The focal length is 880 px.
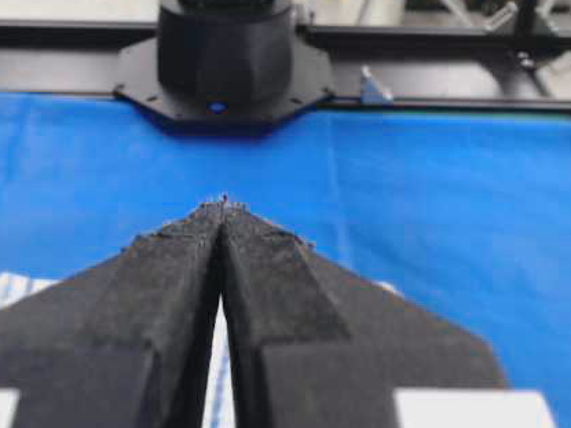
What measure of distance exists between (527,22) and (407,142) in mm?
261

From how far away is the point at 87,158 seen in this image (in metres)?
0.708

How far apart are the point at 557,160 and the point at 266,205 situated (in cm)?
26.1

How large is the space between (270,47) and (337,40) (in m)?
0.174

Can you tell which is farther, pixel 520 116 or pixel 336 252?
pixel 520 116

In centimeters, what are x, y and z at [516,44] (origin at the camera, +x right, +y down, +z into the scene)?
(24.3, -17.9, 94.2)

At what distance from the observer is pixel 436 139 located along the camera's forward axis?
77.5 centimetres

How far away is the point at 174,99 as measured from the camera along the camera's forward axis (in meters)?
0.775

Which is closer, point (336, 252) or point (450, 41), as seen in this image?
point (336, 252)

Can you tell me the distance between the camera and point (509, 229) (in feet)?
2.195

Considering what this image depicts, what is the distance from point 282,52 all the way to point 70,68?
0.219 metres

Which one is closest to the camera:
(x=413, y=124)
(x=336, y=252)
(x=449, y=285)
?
(x=449, y=285)

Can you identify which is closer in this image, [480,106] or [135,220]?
[135,220]

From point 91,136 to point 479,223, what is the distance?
32.7 centimetres

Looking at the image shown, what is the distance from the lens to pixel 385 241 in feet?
2.105

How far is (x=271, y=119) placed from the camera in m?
0.760

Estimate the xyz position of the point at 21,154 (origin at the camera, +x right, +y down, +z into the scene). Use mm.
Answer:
(-218, -49, 708)

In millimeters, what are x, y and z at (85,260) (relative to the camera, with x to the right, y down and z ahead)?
(-137, 32, 596)

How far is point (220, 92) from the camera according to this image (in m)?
0.772

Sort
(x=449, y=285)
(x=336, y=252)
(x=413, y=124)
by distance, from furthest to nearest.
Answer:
(x=413, y=124)
(x=336, y=252)
(x=449, y=285)

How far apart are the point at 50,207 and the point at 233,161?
0.157 metres

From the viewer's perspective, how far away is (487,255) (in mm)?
131

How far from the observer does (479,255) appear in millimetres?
131
